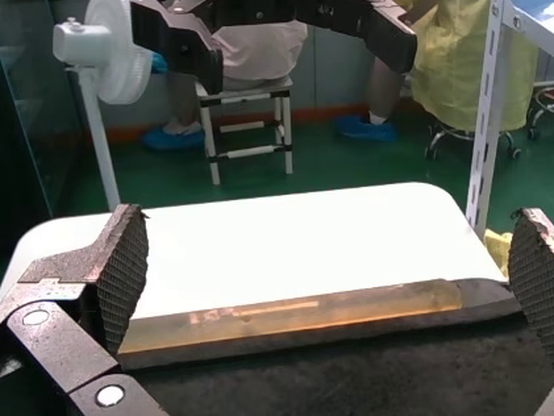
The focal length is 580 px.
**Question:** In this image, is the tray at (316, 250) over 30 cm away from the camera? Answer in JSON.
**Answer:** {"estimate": true}

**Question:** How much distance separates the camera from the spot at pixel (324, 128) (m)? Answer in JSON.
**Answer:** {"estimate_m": 2.743}

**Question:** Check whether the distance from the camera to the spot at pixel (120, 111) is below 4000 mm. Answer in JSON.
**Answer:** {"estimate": true}

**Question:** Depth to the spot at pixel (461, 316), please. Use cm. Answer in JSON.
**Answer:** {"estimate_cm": 56.3}

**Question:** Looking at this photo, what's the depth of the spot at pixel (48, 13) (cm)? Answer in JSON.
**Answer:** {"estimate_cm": 225.9}

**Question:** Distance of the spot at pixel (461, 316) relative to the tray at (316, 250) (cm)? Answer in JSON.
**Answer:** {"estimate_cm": 20.6}

